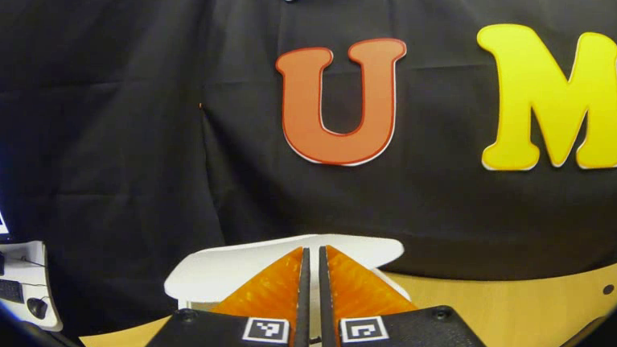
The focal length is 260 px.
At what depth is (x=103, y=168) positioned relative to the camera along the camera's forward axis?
0.57 metres

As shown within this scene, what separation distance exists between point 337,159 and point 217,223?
0.52 m

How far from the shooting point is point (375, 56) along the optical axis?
44.9 cm

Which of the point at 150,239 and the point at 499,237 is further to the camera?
the point at 150,239

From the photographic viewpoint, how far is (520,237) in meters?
0.35

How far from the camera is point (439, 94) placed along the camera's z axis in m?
0.40

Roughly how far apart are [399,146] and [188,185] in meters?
0.62

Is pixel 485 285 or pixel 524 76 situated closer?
pixel 524 76

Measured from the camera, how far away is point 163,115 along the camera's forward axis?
0.64 m

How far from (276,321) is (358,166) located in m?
0.46

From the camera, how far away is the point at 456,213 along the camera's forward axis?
1.378 ft

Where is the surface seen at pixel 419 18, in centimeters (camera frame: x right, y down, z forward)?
(21.7, -33.8, 38.0)

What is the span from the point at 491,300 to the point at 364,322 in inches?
21.90

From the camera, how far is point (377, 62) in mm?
449

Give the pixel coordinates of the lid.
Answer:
[210, 271]

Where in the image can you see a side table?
(23, 280)

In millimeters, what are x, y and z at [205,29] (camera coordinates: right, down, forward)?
(-336, -500, 642)

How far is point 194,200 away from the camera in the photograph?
0.76 m

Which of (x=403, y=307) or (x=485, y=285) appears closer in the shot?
(x=403, y=307)
